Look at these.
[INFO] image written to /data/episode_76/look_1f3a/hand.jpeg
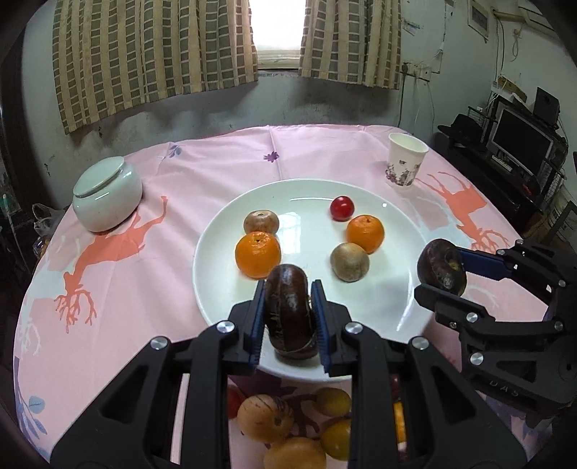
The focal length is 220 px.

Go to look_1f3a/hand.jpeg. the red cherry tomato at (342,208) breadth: 3.2 cm
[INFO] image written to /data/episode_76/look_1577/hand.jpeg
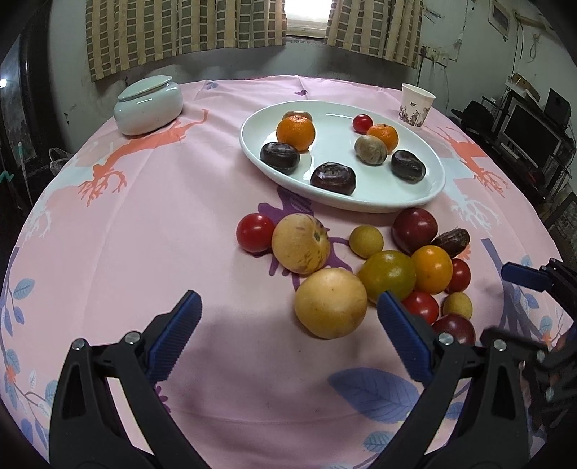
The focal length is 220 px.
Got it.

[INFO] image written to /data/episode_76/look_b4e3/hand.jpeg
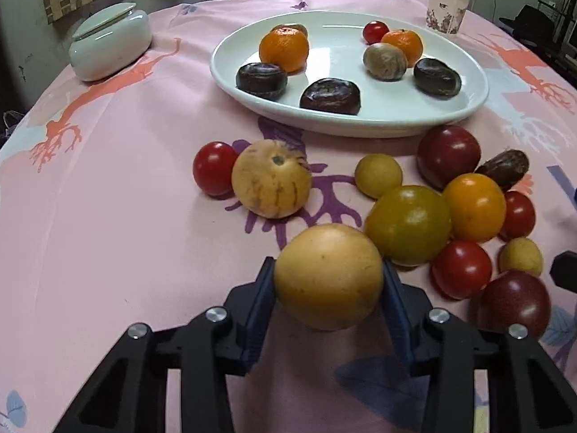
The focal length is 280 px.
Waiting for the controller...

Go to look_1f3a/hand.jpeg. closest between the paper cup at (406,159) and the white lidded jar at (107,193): the white lidded jar
